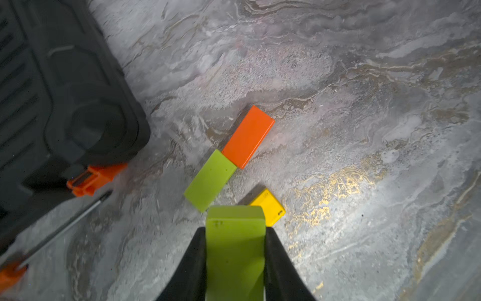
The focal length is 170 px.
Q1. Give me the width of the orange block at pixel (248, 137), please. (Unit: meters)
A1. 0.029 meters

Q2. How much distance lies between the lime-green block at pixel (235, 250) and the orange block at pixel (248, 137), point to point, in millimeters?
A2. 113 millimeters

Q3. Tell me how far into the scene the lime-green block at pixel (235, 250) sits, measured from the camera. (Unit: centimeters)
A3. 8.0 centimeters

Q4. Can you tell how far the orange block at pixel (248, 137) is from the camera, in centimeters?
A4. 17.9 centimeters

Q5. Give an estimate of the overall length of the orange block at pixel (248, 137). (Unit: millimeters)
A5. 60 millimeters

